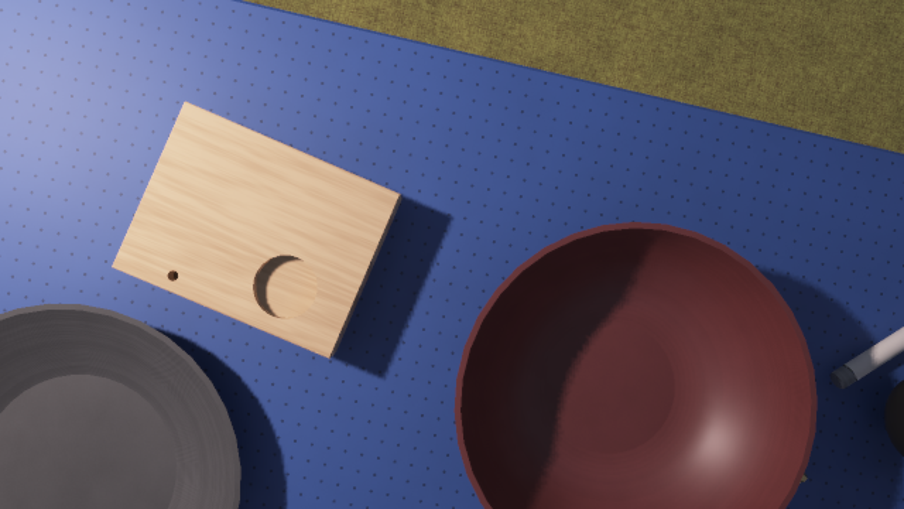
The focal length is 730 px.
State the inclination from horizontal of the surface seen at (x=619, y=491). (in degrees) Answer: 35 deg.
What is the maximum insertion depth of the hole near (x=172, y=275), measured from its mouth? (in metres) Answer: 0.009 meters.
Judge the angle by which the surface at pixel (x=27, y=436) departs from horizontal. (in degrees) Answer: 0 deg.
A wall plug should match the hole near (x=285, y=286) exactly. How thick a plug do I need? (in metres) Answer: 0.032 meters.
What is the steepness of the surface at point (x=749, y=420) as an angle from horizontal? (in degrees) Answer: 52 deg.
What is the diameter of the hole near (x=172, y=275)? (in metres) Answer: 0.005 meters.
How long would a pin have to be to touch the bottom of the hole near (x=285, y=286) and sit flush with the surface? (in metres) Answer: 0.007 meters.
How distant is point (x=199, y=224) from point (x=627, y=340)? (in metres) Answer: 0.234 meters.
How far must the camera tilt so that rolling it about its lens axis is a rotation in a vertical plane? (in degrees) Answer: 87 deg.
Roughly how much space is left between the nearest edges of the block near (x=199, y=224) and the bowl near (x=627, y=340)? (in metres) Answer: 0.063 meters.
